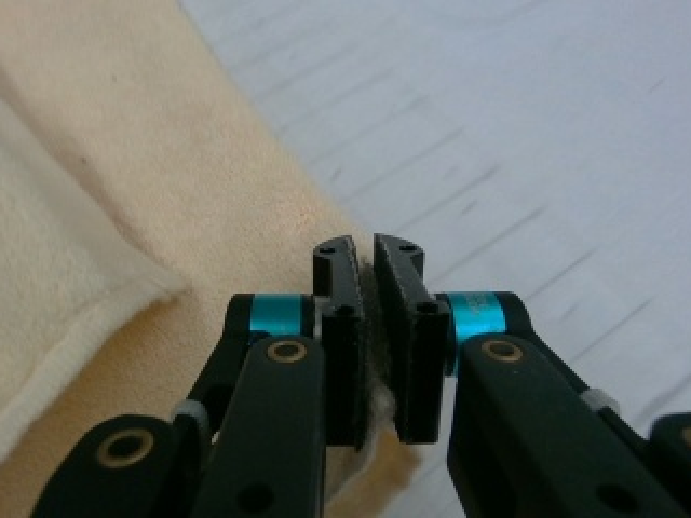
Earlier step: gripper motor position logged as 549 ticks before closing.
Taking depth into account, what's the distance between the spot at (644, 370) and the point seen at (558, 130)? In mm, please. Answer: Roughly 83 mm
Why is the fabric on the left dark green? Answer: The fabric on the left isn't dark green; it is beige and cream.
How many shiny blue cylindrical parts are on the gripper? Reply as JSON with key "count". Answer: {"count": 2}
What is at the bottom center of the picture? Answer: a black robotic gripper
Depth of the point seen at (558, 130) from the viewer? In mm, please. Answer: Roughly 164 mm
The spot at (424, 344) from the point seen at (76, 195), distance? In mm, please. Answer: Roughly 138 mm
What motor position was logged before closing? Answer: 549 ticks
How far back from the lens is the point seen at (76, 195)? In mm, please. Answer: Roughly 158 mm
